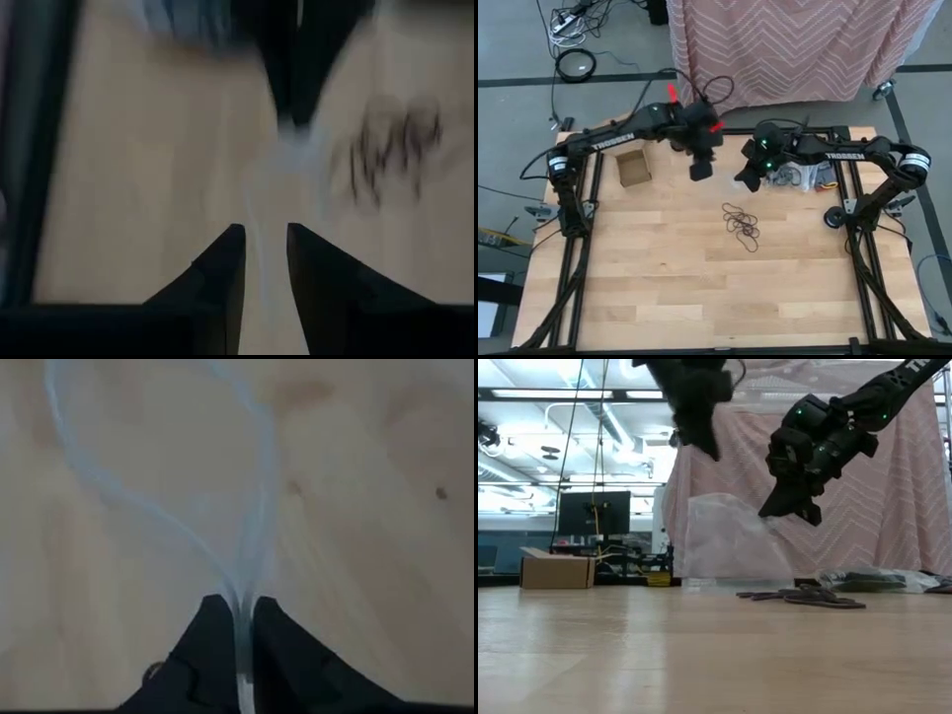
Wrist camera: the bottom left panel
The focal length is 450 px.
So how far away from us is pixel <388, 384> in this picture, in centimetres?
24 cm

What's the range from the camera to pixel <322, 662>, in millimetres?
71 mm

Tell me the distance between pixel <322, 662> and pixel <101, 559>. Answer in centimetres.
23 cm

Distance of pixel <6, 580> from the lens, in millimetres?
313 mm

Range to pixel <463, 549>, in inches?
8 in

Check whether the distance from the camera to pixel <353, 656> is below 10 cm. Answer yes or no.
no

